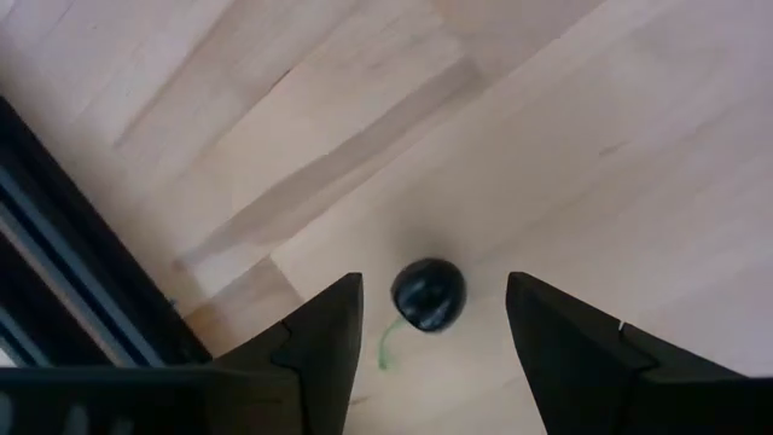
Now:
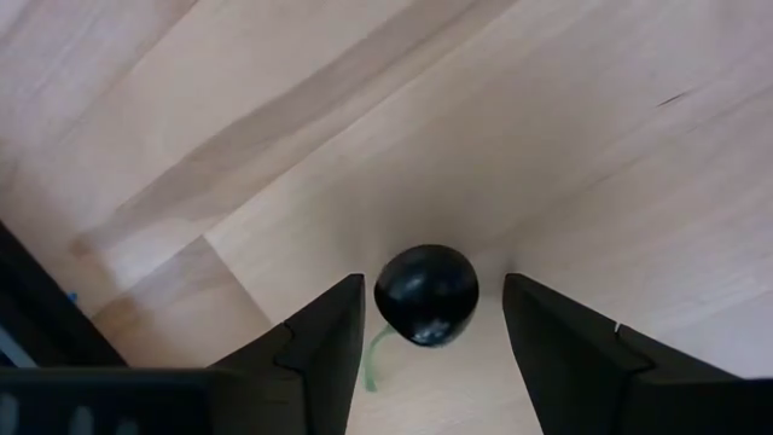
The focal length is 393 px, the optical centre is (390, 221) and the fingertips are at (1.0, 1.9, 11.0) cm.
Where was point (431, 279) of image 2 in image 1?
[430, 281]
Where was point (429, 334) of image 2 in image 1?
[430, 322]
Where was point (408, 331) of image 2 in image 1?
[416, 321]
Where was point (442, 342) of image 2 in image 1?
[441, 328]
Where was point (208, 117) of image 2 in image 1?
[275, 169]
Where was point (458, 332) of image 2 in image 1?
[453, 320]
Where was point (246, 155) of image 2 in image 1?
[303, 195]
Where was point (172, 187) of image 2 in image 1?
[247, 220]
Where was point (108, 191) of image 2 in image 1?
[200, 223]
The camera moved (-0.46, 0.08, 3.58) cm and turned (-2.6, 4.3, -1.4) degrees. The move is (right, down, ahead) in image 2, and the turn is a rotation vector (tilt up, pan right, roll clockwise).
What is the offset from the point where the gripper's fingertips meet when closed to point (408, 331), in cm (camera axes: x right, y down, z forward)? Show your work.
In image 1: (416, 321)
Lens distortion: small
With the camera's turn undone = (416, 321) rotated by (2.6, -4.3, 1.4) degrees = (384, 302)
Disparity in y = 302 − 331 = -29 px
Pixels from centre = 302 − 221 = 81 px
Depth = (focal length × move down − pixels from centre × move ahead) ÷ disparity = (393 × 0.08 − 81 × 3.58) ÷ (-29) = (31.44 − 289.98) ÷ (-29) = -258.54 ÷ (-29) = 8.9 cm
Right of the camera = (x − centre x) × depth ÷ focal length = (408 − 390) × 8.9 ÷ 393 = 0.4 cm
Down from the camera = (y − centre y) × depth ÷ focal length = (331 − 221) × 8.9 ÷ 393 = 2.5 cm
From the fingertips = (right, down, depth) − fingertips = (0.4, 2.5, 8.9) − (1.0, 1.9, 11.0) = (-0.6, 0.6, -2.1) cm
Would closing now pinch that exact spot? yes
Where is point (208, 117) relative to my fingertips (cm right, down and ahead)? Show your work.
In image 1: (275, 169)
Lens distortion: small
With the camera's turn undone = (275, 169) rotated by (2.6, -4.3, 1.4) degrees = (243, 146)
Disparity in x = 243 − 208 = 35 px
Pixels from centre = 243 − 390 = -147 px
Depth = (focal length × move right − pixels from centre × move ahead) ÷ disparity = (393 × (-0.46) − (-147) × 3.58) ÷ 35 = (-180.78 − (-526.26)) ÷ 35 = 345.48 ÷ 35 = 9.9 cm
Right of the camera = (x − centre x) × depth ÷ focal length = (208 − 390) × 9.9 ÷ 393 = -4.6 cm
Down from the camera = (y − centre y) × depth ÷ focal length = (117 − 221) × 9.9 ÷ 393 = -2.6 cm
From the fingertips = (right, down, depth) − fingertips = (-4.6, -2.6, 9.9) − (1.0, 1.9, 11.0) = (-5.6, -4.5, -1.1) cm
Would closing now pinch that exact spot? no
